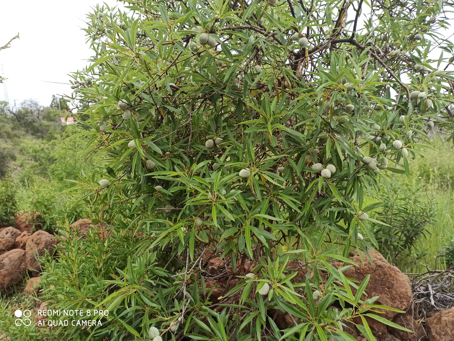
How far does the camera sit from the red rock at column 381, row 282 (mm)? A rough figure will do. 1139
